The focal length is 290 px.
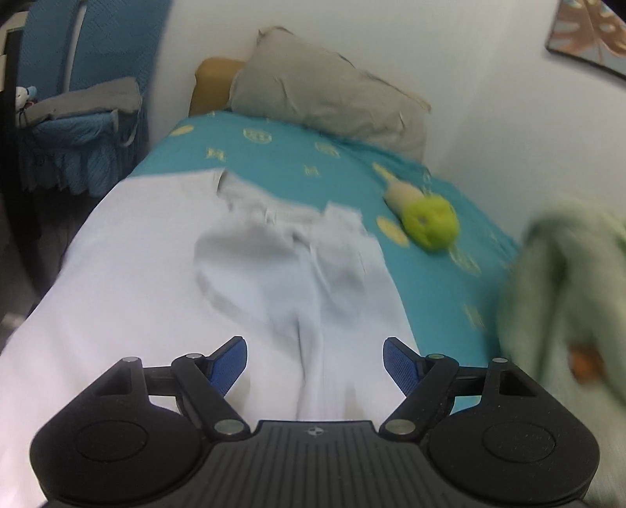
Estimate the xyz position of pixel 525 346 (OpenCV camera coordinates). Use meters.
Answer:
(0.279, 0.102, 0.308)

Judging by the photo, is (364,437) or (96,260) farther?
(96,260)

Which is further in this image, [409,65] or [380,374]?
[409,65]

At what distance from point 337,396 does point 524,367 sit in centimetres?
27.5

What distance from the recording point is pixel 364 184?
66.5 cm

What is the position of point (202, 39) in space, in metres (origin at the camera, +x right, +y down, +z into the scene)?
(-0.415, -0.841, 0.740)

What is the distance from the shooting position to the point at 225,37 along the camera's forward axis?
754 mm

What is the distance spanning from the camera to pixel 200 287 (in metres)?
0.261

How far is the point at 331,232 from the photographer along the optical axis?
1.135ft

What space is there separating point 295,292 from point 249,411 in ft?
0.395

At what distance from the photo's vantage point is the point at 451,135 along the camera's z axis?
3.814 feet

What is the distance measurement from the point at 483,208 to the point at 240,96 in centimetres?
99.9

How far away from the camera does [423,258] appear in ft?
1.667

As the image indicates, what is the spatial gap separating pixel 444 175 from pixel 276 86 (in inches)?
35.47

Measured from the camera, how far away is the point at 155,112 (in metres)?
0.887

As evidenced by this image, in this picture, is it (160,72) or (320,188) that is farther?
(160,72)

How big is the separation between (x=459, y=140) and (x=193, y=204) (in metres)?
1.284

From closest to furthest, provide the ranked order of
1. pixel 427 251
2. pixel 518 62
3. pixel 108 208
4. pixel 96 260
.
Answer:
pixel 96 260 < pixel 108 208 < pixel 427 251 < pixel 518 62

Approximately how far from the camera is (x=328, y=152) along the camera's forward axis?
0.758 m

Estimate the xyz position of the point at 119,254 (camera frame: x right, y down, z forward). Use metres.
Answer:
(-0.214, -0.018, 0.262)

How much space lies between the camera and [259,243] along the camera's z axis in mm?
302

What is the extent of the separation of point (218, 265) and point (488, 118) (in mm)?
1289

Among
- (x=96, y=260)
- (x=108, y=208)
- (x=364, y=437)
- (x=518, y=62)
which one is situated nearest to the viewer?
(x=364, y=437)
